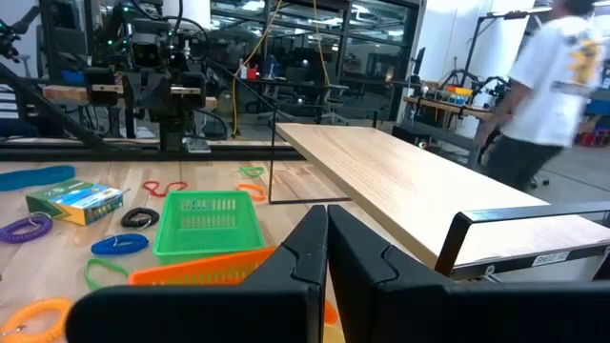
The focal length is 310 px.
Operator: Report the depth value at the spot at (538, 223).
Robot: 0.26 m
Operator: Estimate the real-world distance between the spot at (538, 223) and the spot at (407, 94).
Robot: 3.66 m
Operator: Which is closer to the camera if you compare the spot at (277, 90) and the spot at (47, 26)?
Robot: the spot at (47, 26)
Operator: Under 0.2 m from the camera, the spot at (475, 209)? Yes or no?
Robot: no
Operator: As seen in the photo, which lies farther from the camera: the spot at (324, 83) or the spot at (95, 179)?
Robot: the spot at (324, 83)
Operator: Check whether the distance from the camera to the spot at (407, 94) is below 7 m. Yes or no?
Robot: yes
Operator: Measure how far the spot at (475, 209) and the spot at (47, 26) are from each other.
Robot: 2.28 m
